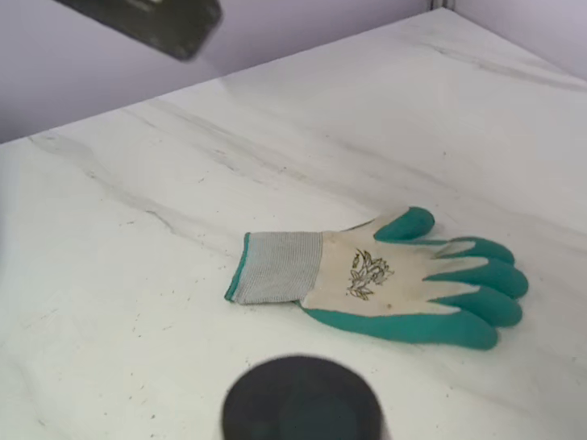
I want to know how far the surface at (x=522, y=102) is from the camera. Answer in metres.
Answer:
0.61
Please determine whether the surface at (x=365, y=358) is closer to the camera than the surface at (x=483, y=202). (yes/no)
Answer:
yes
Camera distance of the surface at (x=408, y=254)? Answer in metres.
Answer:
0.44
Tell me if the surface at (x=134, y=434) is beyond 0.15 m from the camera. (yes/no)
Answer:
yes
